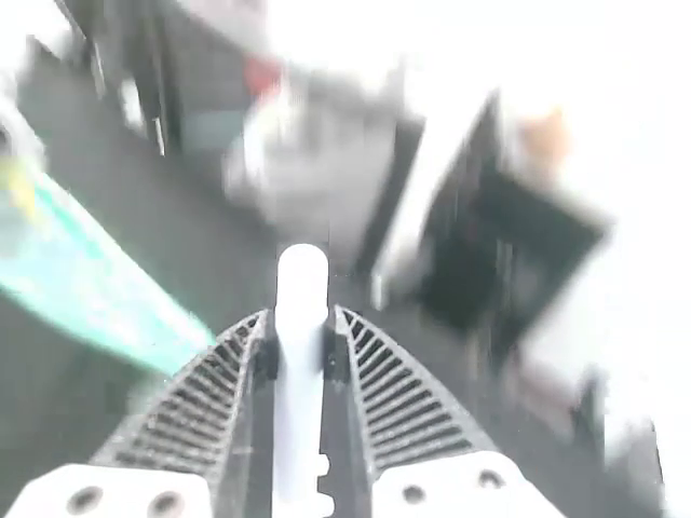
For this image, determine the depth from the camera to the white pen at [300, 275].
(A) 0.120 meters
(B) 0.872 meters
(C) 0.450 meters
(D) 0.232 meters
(A) 0.120 meters

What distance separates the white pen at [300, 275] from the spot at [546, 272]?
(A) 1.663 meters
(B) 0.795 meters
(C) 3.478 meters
(A) 1.663 meters

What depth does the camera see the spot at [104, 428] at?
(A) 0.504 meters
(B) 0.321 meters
(B) 0.321 meters

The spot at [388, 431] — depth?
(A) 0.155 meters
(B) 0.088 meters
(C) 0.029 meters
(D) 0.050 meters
(B) 0.088 meters

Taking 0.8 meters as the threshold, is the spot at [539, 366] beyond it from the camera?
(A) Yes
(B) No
(A) Yes

